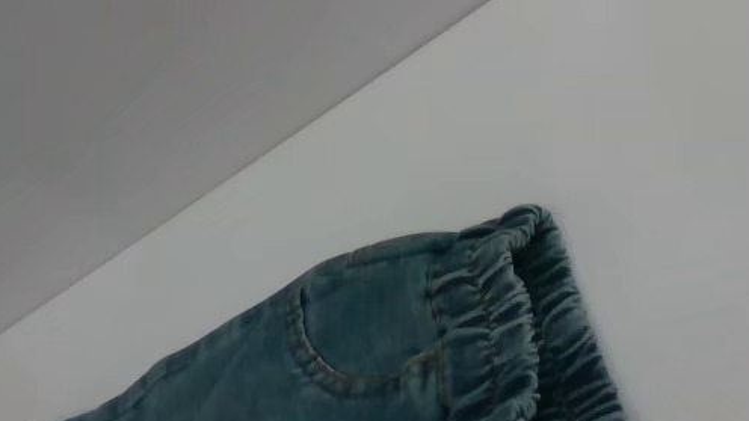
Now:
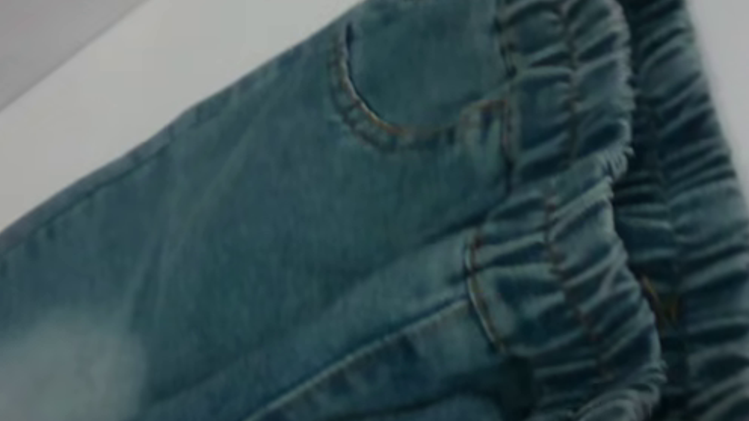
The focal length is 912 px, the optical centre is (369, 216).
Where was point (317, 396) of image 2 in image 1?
out of view
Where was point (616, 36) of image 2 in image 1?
[521, 304]
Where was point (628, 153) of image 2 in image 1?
[536, 397]
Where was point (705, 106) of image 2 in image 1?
[594, 354]
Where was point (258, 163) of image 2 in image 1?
[228, 413]
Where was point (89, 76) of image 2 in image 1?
[61, 334]
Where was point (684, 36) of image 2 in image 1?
[573, 298]
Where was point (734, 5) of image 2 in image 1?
[606, 274]
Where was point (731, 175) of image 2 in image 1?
[618, 408]
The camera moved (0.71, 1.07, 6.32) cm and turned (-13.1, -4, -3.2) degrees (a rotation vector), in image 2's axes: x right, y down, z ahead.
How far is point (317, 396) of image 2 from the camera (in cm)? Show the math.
Match in image 1: out of view, so can't triangulate
Estimated depth ≈ 27.5 cm
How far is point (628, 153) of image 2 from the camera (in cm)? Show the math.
Match in image 1: (536, 397)
Lens distortion: small
Without the rotation = (536, 397) rotated by (13.1, 4, 3.2) degrees = (594, 198)
Shift in y = 198 - 153 = 45 px
Pixels from centre = 198 - 216 = -18 px
Depth = (focal length · move down - pixels from centre · move ahead) / shift = (912 · 1.07 - (-18) · 6.32) / 45 = (975.84 - (-113.76)) / 45 = 1089.6 / 45 = 24.2 cm
